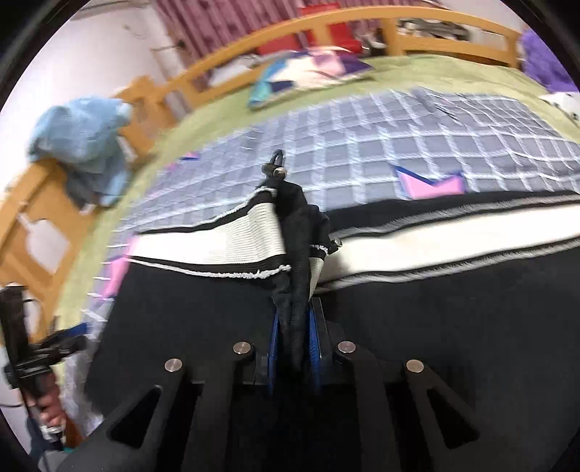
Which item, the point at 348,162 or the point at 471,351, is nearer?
the point at 471,351

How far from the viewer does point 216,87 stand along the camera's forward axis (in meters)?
0.78

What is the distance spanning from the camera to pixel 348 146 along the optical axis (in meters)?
0.25

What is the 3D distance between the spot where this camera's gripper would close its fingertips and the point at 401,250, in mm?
82

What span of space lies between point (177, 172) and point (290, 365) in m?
0.50

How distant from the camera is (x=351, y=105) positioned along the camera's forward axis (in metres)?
0.35

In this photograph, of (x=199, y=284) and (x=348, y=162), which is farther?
(x=348, y=162)

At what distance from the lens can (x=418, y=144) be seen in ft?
0.71

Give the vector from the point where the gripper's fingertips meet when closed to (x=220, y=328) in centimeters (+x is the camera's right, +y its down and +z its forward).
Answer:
(-5.0, 1.7, 0.8)

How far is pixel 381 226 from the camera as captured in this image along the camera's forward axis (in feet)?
0.52

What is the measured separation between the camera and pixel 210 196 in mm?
296

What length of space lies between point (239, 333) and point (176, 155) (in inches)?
25.42

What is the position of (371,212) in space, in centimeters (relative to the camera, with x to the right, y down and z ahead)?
(6.1, -2.8, 17.0)

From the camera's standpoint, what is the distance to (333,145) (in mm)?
263

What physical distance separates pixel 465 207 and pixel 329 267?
115mm

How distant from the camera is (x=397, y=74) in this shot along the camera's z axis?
44.1 cm

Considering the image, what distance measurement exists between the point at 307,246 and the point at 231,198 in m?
0.19

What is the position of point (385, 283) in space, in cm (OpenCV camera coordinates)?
(5.9, 2.3, 13.6)

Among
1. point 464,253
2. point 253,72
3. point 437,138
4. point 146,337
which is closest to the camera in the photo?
point 464,253

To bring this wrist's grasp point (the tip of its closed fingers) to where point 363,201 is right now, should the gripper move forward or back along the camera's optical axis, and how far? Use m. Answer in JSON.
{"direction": "forward", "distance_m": 0.074}

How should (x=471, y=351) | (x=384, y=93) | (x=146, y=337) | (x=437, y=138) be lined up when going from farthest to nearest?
(x=384, y=93), (x=437, y=138), (x=146, y=337), (x=471, y=351)

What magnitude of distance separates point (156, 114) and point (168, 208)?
0.94 m

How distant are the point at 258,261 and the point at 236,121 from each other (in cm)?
57.6

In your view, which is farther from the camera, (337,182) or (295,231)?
(337,182)

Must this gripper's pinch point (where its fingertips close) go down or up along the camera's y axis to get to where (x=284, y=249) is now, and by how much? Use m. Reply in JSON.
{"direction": "up", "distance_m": 0.035}

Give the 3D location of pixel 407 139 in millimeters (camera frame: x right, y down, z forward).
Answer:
(138, -132, 225)

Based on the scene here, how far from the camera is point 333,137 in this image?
27.6 cm
